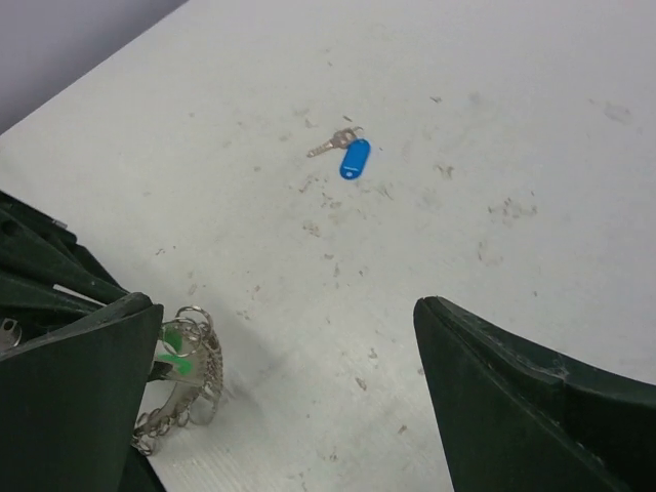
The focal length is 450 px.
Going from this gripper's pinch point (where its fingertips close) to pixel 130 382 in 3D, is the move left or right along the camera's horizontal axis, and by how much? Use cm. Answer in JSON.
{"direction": "left", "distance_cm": 4.0}

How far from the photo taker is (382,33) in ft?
1.756

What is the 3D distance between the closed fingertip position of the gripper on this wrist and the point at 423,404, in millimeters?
210

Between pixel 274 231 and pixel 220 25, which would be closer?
pixel 274 231

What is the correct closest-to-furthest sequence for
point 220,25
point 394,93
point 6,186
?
point 394,93
point 6,186
point 220,25

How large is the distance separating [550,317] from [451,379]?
25.5 cm

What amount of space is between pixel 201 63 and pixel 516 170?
16.31 inches

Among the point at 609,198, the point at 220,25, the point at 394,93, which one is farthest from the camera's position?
the point at 220,25

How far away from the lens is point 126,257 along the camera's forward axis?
43.3 cm

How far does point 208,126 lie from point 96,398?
1.492ft

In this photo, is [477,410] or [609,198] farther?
[609,198]

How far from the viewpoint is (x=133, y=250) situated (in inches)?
17.14

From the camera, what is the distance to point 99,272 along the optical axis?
26.1 centimetres

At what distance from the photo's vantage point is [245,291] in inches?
15.30

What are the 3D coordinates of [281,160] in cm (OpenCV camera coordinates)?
(-4.9, -8.9, 46.1)

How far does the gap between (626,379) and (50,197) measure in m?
0.570

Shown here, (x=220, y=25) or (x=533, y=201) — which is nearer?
(x=533, y=201)

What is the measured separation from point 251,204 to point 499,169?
0.232 meters

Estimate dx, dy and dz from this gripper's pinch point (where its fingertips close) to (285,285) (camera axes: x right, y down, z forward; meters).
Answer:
(-0.023, 0.016, 0.237)

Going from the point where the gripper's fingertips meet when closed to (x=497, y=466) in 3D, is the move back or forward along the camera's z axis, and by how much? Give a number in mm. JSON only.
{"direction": "back", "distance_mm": 58}

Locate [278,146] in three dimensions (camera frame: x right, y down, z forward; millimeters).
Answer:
(-53, -106, 472)

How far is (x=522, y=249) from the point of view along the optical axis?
0.365 metres

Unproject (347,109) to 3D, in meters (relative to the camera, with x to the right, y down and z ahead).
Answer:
(0.021, -0.147, 0.480)

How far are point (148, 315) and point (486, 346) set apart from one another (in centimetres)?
9.5

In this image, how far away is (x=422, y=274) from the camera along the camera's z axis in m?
0.369

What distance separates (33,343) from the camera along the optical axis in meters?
0.091

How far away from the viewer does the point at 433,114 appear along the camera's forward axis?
0.455 meters
